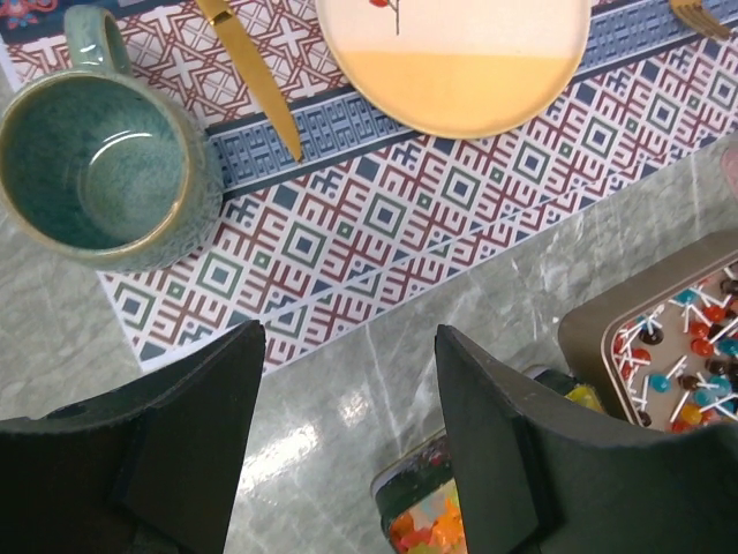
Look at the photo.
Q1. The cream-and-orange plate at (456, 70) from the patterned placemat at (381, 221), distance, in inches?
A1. A string stretched from the cream-and-orange plate at (456, 70) to the patterned placemat at (381, 221) would measure 4.8 in.

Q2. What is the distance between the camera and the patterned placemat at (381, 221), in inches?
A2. Along the camera's viewing axis, the patterned placemat at (381, 221) is 12.9 in out.

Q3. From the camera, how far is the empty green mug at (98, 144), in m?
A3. The empty green mug at (98, 144) lies at roughly 0.283 m from the camera.

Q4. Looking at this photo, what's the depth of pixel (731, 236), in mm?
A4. In camera coordinates, pixel (731, 236) has a depth of 354 mm.

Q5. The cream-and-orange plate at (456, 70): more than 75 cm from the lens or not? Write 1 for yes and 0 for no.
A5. 0

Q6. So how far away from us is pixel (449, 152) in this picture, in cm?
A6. From the lens, pixel (449, 152) is about 33.5 cm away.

